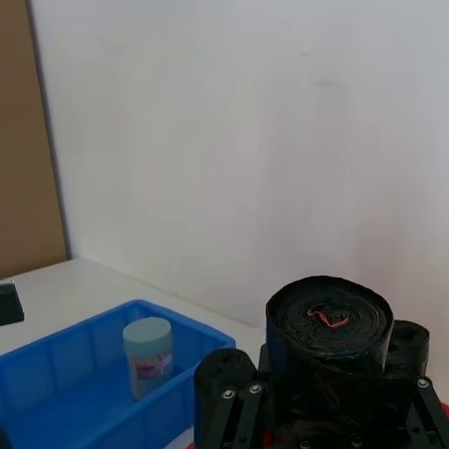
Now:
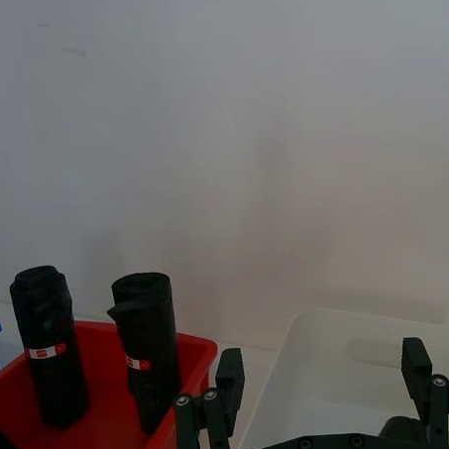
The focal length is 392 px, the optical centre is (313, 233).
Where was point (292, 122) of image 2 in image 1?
out of view
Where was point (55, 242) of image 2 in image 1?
[276, 265]
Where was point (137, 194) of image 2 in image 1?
[366, 227]
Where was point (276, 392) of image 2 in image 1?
out of view
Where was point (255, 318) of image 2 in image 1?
out of view
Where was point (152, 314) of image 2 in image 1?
[412, 373]
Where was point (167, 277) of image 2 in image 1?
[424, 330]
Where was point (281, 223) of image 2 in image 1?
out of view
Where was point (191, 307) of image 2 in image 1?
hidden
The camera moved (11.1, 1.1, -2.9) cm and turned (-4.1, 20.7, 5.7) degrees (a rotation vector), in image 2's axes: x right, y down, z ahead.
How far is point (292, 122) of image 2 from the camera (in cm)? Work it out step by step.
In image 1: out of view, so can't triangulate
Depth ≈ 41.5 cm
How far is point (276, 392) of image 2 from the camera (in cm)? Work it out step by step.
In image 1: out of view, so can't triangulate
Depth ≈ 32.9 cm
